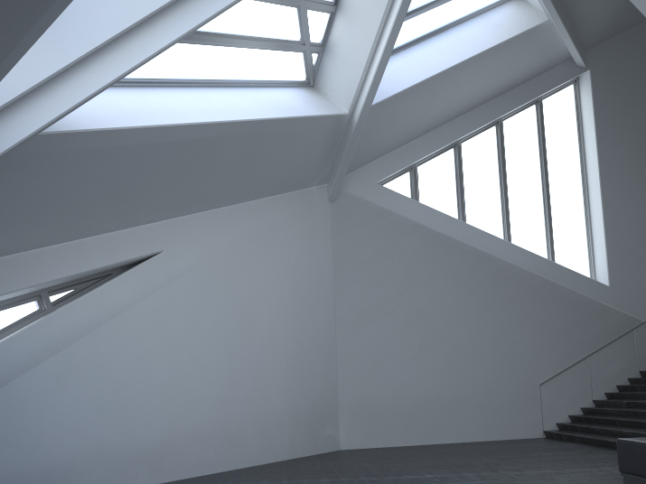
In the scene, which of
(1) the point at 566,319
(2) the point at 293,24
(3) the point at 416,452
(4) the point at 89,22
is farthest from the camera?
(1) the point at 566,319

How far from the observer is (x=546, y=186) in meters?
21.2

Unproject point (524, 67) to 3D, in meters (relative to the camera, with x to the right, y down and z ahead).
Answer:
(5.03, -4.36, 20.29)

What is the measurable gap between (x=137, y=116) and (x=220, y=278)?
3.85 m

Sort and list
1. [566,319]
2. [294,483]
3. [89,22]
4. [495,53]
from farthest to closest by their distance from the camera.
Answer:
1. [566,319]
2. [495,53]
3. [294,483]
4. [89,22]

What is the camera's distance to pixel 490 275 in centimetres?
1955

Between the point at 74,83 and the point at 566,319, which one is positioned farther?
the point at 566,319

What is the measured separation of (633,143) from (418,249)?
730 centimetres

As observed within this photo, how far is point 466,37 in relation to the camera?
18.7 meters

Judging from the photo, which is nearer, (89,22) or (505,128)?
(89,22)

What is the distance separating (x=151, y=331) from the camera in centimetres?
1230

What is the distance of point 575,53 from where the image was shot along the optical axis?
20.8m

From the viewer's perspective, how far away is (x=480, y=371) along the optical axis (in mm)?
18988

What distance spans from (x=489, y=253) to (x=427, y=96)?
417 centimetres

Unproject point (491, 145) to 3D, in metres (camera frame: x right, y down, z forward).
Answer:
(4.36, -2.49, 20.99)

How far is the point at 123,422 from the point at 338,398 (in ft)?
22.9

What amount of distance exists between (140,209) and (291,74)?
509cm

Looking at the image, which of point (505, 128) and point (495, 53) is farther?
point (505, 128)

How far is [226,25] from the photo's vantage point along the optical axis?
13149mm

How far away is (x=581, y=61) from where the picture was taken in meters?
21.3

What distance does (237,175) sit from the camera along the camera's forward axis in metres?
14.4

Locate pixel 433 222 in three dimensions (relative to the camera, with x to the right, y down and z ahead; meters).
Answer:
(2.64, -0.46, 19.28)

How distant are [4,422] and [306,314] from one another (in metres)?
8.03
